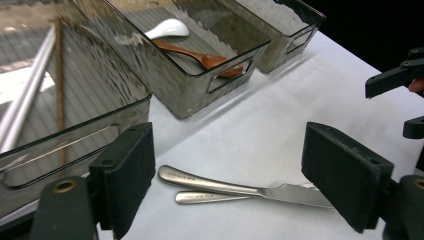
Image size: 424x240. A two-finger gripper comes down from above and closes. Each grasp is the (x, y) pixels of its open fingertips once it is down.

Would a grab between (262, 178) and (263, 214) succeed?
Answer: Yes

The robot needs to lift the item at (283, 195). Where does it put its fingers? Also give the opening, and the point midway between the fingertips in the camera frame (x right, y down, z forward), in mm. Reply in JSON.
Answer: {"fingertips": [[249, 179], [250, 210]], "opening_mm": 34, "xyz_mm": [41, 80, 235]}

